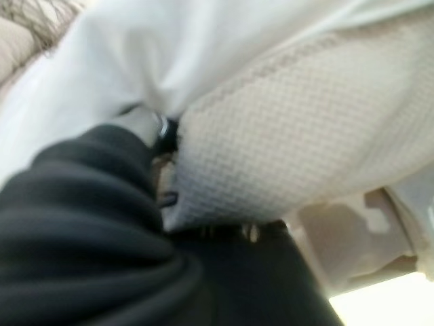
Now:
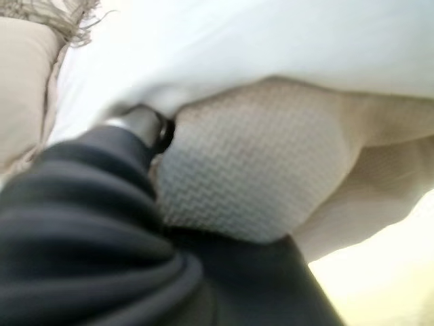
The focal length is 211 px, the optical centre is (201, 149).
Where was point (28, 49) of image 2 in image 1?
out of view
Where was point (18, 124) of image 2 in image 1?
out of view
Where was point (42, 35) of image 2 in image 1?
[16, 37]
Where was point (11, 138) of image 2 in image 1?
out of view
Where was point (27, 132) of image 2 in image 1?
out of view
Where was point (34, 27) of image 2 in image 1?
[13, 28]
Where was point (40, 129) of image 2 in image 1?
out of view
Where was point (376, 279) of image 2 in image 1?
out of view
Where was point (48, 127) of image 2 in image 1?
out of view
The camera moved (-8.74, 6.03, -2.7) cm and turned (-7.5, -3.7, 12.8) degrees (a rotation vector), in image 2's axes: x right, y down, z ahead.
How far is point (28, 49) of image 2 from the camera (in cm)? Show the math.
Same point in image 1: out of view, so can't triangulate
Estimated depth ≈ 64.7 cm
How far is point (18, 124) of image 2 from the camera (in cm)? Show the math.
Same point in image 1: out of view, so can't triangulate
Estimated depth ≈ 45.1 cm
